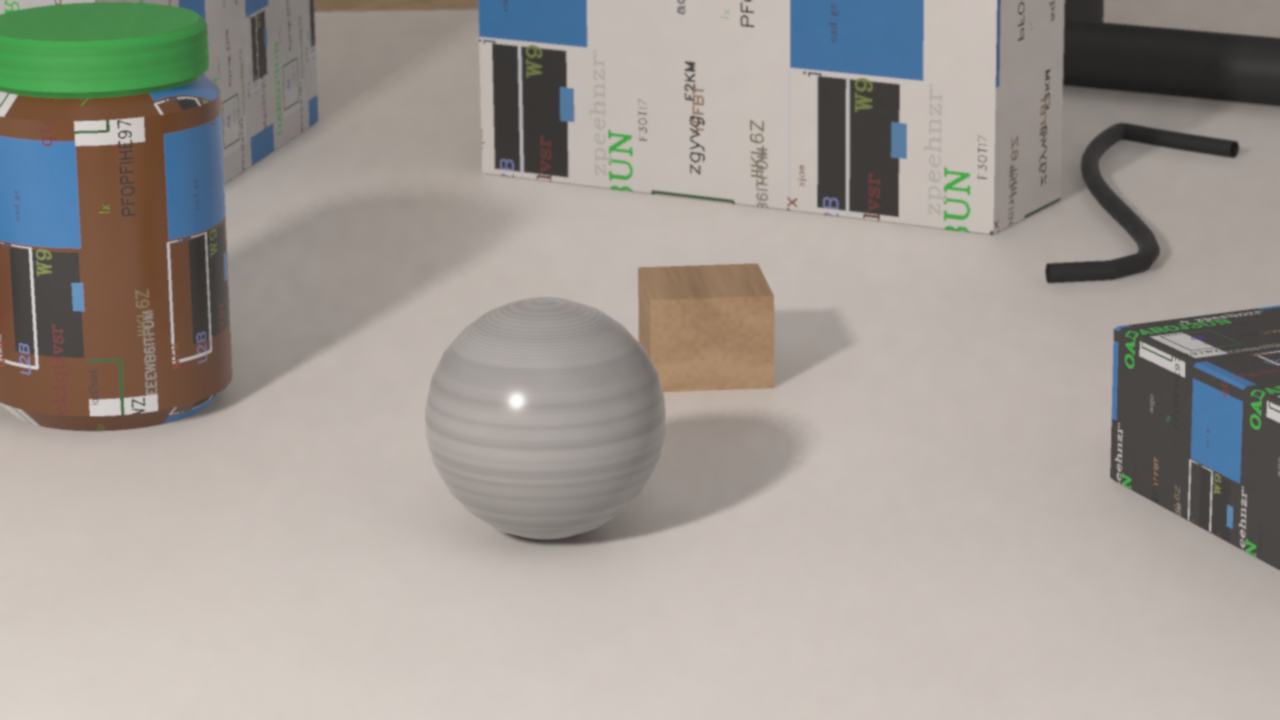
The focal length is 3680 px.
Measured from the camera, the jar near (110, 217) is 37.4 inches away.
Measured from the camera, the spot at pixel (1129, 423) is 35.8 inches away.
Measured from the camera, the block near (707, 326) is 39.3 inches away.
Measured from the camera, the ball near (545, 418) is 33.4 inches away.
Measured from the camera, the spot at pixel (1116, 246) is 45.4 inches away.
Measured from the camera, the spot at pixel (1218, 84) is 53.2 inches away.
